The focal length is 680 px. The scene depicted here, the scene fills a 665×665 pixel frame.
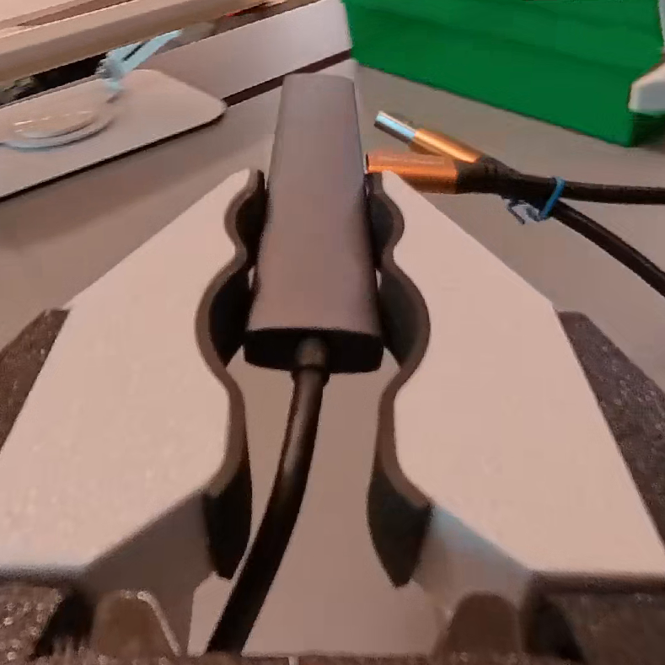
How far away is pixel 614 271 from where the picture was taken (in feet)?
1.06

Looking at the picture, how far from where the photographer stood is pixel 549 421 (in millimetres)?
82

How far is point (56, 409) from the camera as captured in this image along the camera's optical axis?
0.08 m

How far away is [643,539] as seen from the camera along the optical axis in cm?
7.1

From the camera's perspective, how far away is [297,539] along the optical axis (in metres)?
0.23

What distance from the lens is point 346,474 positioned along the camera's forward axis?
0.815 ft

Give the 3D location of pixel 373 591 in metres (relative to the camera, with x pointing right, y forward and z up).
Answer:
(0.012, 0.216, -0.076)

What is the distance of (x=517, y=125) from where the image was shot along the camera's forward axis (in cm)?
45.2

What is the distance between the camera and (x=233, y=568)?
83 millimetres

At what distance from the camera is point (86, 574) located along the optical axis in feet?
0.22
